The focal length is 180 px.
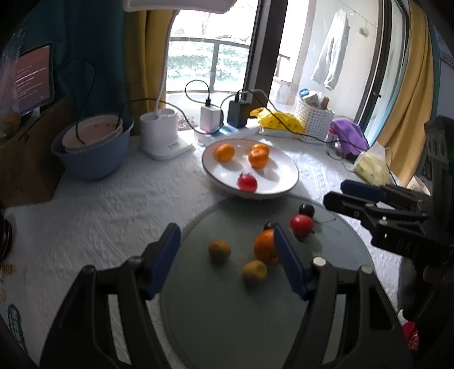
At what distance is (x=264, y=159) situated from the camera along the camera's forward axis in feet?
1.03

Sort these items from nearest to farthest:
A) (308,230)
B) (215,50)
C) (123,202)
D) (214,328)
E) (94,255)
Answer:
(214,328) < (94,255) < (308,230) < (123,202) < (215,50)

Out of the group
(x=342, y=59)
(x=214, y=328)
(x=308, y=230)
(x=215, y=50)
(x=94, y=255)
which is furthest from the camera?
(x=215, y=50)

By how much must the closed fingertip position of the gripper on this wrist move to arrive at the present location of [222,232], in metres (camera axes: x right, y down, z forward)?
(-0.002, 0.030, 0.089)

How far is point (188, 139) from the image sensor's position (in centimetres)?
37.8

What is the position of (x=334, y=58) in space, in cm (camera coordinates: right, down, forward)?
(90.3, -102.8, 92.8)

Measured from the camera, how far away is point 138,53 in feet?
0.77

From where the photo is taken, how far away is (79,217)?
18.8cm

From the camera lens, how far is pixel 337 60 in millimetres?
901

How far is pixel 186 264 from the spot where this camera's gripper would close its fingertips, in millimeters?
85

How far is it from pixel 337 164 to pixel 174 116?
434 millimetres

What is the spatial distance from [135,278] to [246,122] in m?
0.43

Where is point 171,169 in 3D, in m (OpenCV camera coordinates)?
(-0.096, -0.026, 0.306)

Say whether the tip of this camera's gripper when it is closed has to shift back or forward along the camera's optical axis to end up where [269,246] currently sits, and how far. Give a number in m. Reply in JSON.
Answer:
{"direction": "forward", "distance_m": 0.039}

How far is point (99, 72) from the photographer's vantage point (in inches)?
9.55

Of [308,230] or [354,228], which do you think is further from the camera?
[354,228]

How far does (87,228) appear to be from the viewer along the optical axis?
18.1 cm

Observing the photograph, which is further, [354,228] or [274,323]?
[354,228]

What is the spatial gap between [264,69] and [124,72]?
386 mm

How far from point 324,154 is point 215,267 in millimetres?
433

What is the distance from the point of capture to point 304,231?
211 millimetres

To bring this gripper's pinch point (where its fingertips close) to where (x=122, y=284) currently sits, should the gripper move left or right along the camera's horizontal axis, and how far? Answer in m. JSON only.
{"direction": "left", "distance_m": 0.044}

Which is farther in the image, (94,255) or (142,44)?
(142,44)

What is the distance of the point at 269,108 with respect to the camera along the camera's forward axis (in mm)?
565

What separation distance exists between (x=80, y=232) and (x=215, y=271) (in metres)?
0.19

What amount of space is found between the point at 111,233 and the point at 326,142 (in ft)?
1.96

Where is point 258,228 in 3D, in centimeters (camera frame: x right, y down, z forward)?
(4.7, 6.1, 23.2)
